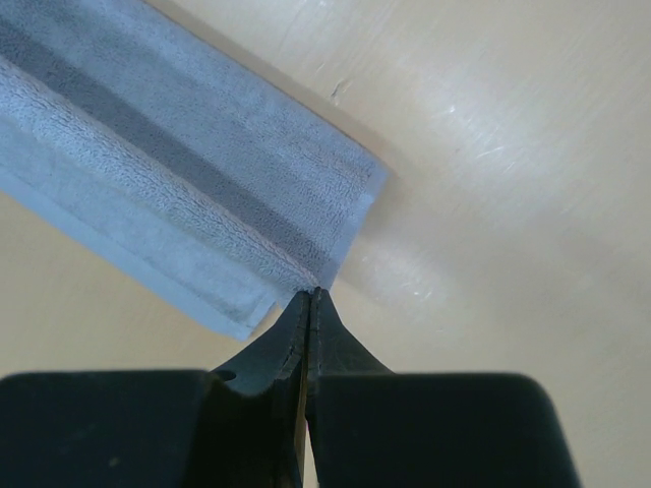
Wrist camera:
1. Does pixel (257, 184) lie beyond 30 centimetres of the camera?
no
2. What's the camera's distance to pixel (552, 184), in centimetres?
about 20.1 centimetres
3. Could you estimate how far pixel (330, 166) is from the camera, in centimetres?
about 18.6 centimetres
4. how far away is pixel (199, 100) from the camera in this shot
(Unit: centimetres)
about 18.6 centimetres
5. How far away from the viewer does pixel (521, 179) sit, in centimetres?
about 20.2 centimetres
